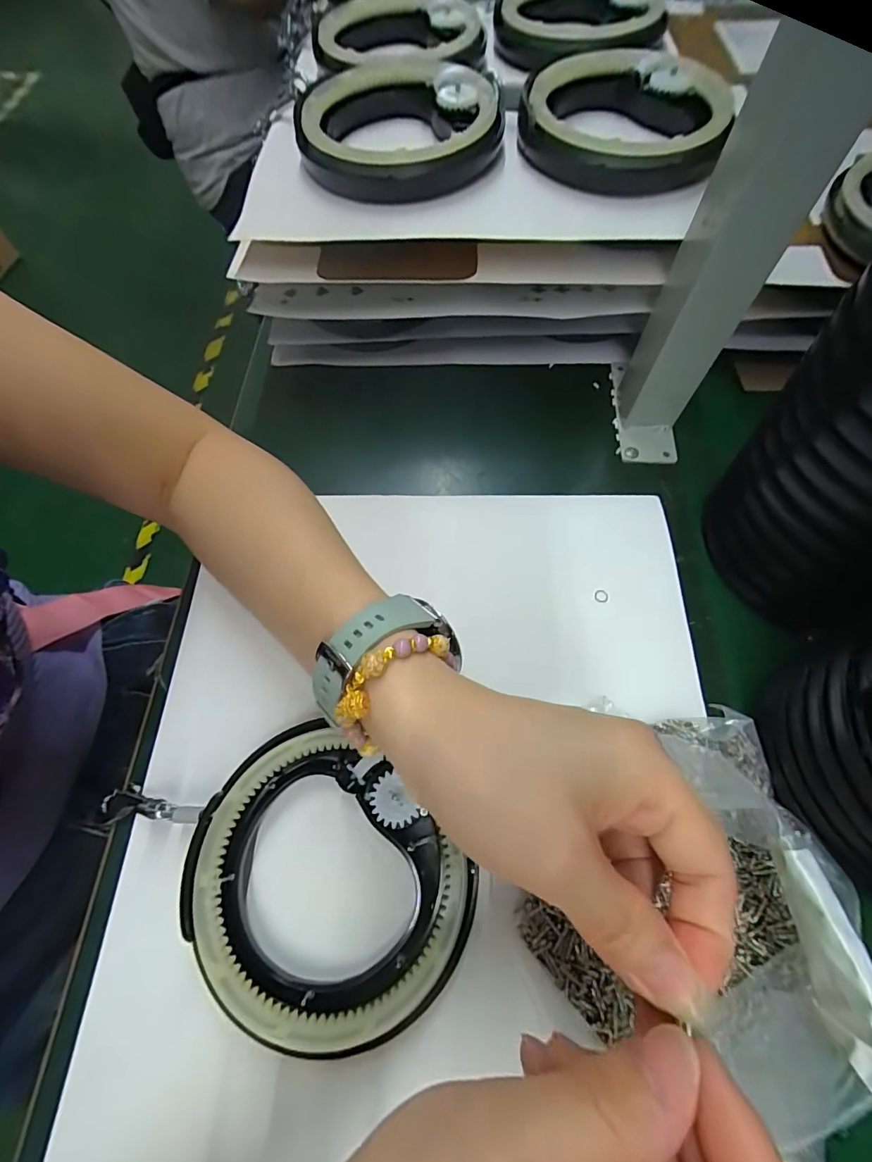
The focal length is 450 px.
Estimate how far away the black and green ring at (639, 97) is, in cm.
28.1
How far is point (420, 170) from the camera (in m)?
0.273
